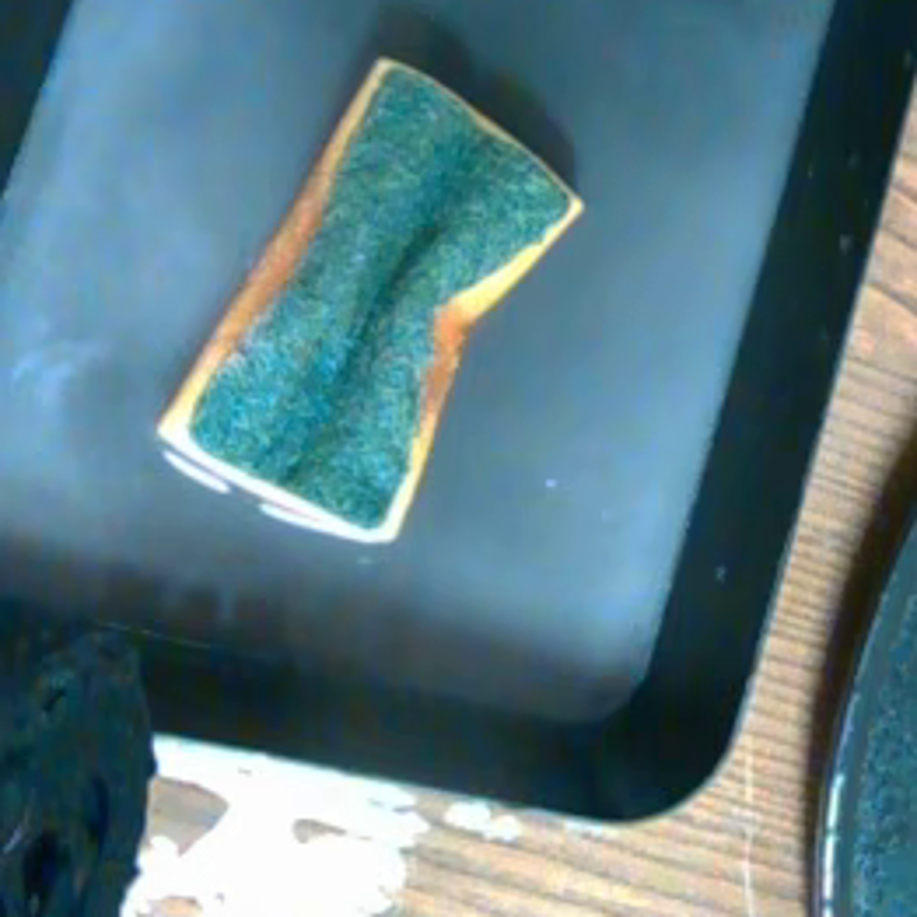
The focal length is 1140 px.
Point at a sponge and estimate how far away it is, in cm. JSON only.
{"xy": [435, 208], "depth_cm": 23.7}
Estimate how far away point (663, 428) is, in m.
0.283
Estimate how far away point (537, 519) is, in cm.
27.4
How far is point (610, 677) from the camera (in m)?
0.279
